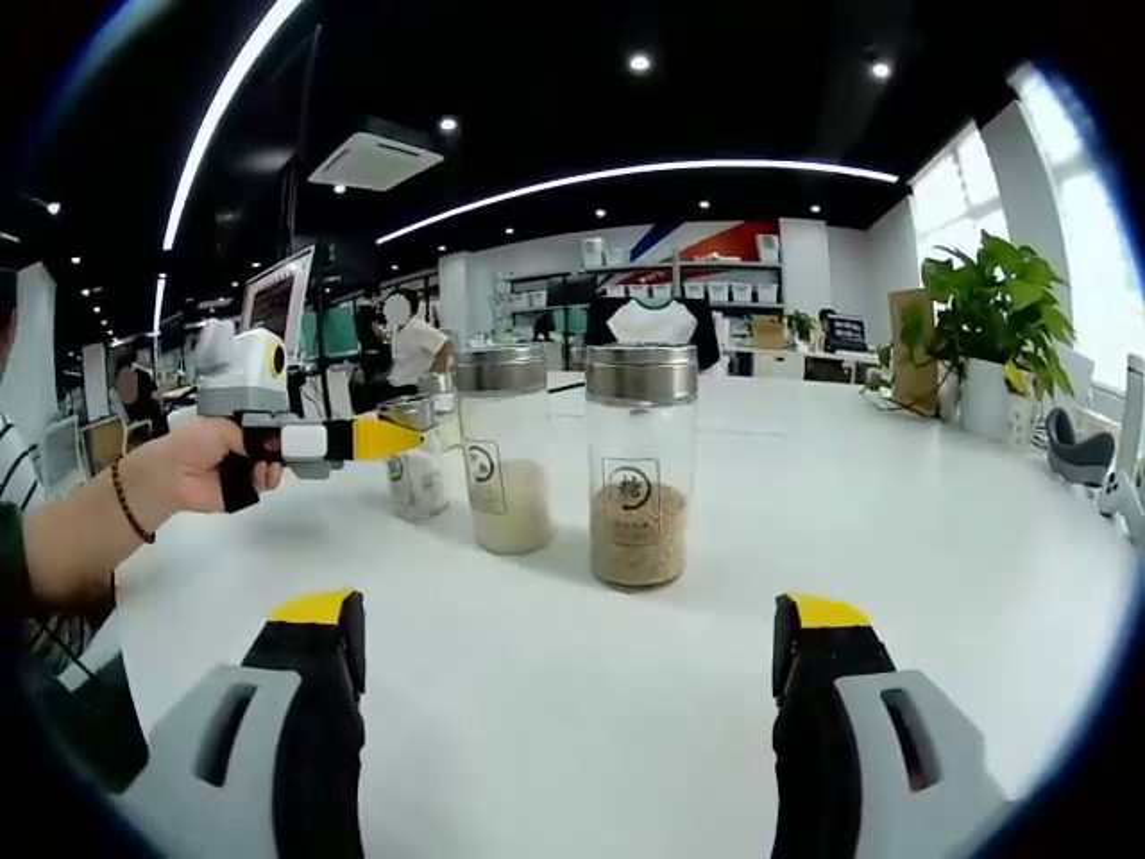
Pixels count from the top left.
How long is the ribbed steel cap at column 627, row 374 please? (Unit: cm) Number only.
5.0

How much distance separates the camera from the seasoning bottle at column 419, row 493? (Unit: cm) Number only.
25.9

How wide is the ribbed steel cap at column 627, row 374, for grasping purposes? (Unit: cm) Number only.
2.6

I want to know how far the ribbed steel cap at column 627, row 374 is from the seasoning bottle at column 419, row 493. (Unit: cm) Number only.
18.3

